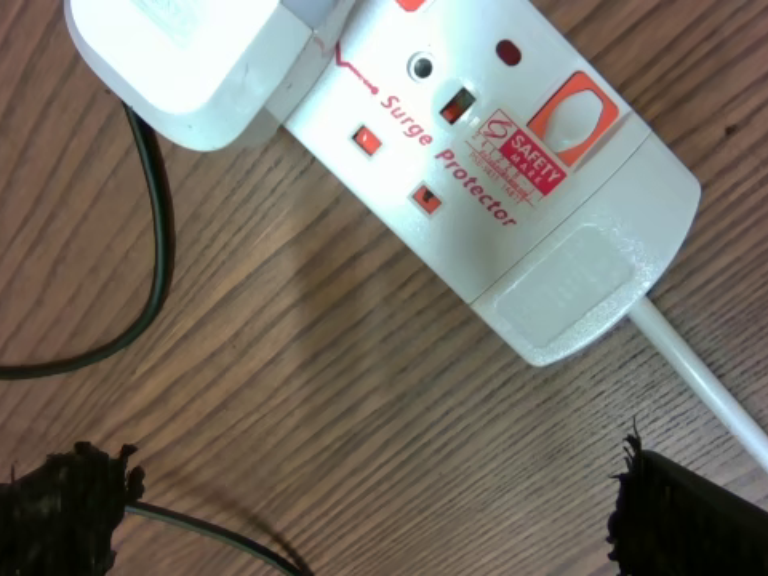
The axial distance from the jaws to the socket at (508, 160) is 61 mm.
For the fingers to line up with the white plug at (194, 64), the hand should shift 37 mm to the left.
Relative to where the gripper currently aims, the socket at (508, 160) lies 33 mm to the right and 45 mm up.
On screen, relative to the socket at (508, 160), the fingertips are lower.
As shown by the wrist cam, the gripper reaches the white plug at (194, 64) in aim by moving up.
